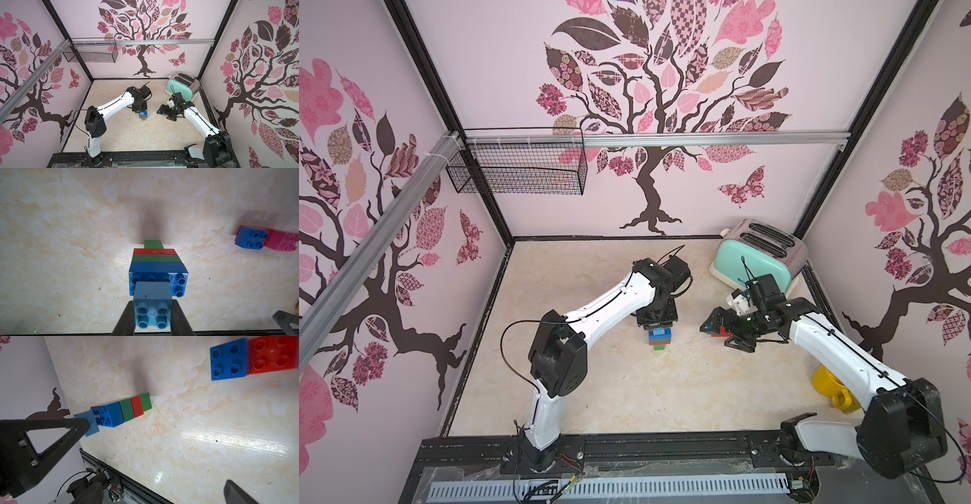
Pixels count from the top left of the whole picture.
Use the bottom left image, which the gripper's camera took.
Looking at this wrist-camera photo, should the end effector go up or down to be pointed right at the red brick at (272,355)?
Answer:
up
In the left-right direction, how far is the dark blue square brick at (228,359) from the fingers, in millimetres?
Answer:
62 to the right
Seen from my wrist camera, is the dark blue square brick at (228,359) above or below my line, and how far, in millimetres?
Answer:
81 up
Which way is the red brick at (272,355), left or right of the gripper jaws?
Answer:
right
